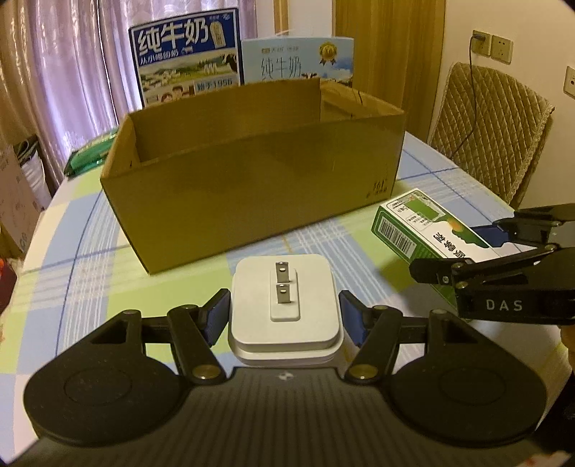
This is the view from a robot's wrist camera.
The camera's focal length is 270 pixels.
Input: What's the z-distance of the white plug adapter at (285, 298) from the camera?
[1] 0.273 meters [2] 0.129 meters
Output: [2]
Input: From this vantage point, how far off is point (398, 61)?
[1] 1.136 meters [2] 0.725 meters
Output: [2]
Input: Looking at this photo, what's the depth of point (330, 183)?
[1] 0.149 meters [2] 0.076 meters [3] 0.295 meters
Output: [3]
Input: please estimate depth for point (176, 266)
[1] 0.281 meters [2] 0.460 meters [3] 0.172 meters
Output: [1]
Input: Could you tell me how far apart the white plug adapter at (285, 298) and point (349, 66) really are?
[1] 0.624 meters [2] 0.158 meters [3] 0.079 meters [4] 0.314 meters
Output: [1]
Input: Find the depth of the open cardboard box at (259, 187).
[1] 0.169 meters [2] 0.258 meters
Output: [2]
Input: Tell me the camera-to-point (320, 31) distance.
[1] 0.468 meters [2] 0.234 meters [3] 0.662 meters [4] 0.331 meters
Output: [3]
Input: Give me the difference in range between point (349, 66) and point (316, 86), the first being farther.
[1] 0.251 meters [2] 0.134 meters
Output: [2]
